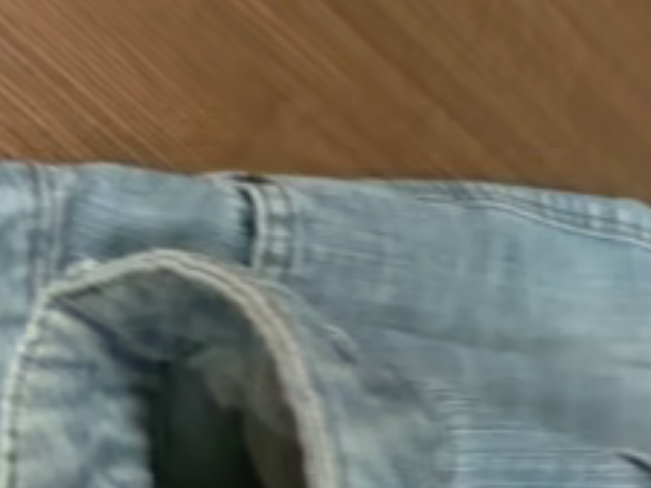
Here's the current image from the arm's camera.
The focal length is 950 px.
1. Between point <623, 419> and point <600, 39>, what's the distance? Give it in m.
About 0.135 m, straight-line.
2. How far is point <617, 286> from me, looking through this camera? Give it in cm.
About 32.5 cm.
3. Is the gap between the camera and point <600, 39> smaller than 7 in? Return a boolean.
false
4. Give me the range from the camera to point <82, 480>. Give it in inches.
Depth: 7.4 in.
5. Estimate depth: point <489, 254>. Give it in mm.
Maybe 289 mm.
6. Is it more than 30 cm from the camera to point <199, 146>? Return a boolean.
false
